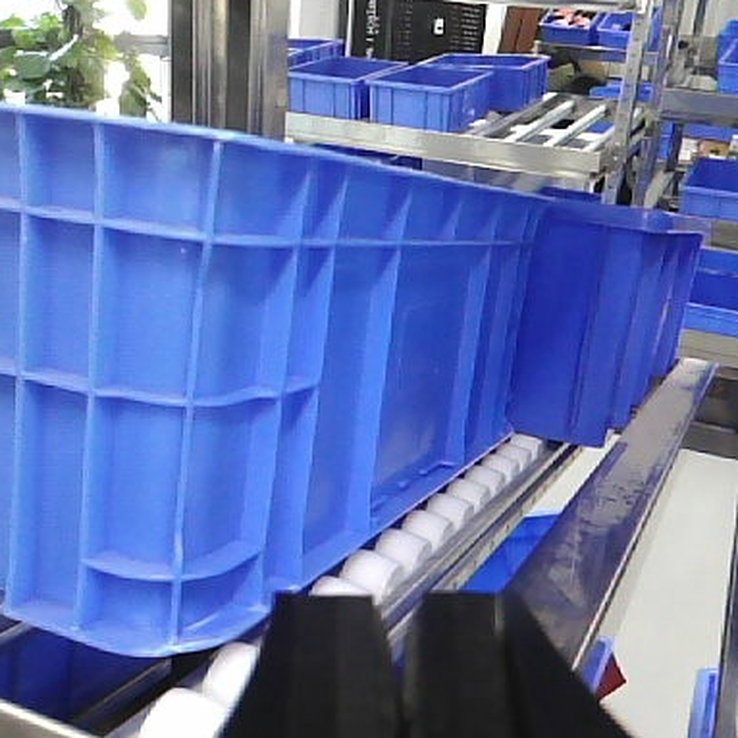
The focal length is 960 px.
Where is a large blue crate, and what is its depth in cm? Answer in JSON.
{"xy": [141, 388], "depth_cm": 29.8}
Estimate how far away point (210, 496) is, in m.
0.316
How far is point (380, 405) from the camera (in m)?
0.417
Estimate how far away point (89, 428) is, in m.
0.297
